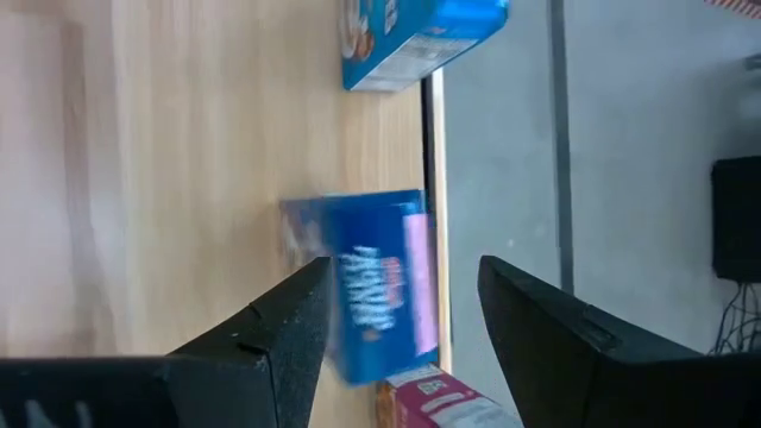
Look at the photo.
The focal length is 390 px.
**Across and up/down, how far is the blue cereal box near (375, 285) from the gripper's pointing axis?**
Left 1.2 cm; down 2.1 cm.

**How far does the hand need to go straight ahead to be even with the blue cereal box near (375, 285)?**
3.0 cm.

